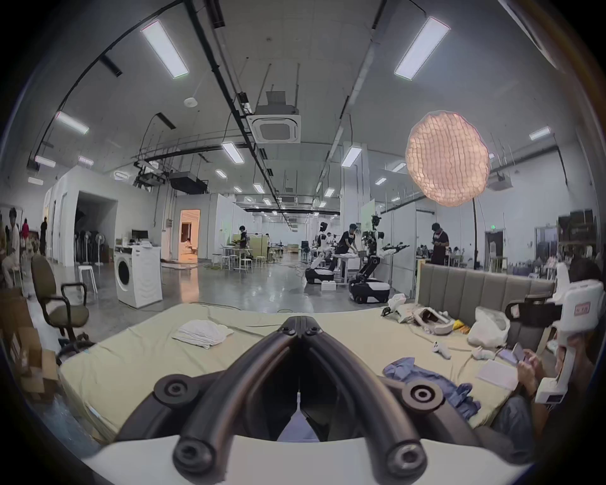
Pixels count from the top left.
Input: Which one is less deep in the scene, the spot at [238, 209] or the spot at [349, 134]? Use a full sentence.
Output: From the camera's viewpoint, the closer of the spot at [238, 209] and the spot at [349, 134] is the spot at [349, 134].
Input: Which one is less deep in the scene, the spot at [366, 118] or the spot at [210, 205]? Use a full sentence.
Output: From the camera's viewpoint, the closer of the spot at [366, 118] and the spot at [210, 205] is the spot at [366, 118].
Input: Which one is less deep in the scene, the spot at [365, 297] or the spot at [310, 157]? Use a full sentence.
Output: From the camera's viewpoint, the closer of the spot at [365, 297] and the spot at [310, 157] is the spot at [365, 297].
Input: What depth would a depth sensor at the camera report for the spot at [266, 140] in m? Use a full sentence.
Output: From the viewpoint of this photo, the spot at [266, 140] is 3.5 m away.
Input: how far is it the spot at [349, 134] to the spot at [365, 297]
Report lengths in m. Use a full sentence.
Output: Between the spot at [349, 134] and the spot at [365, 297], the distance is 6.0 m.
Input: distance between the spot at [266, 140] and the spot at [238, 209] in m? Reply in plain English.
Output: Straight-line distance, the spot at [266, 140] to the spot at [238, 209]: 4.9 m.
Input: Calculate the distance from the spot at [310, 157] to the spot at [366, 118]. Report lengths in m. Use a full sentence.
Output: The vector from the spot at [310, 157] to the spot at [366, 118] has a length of 3.3 m.
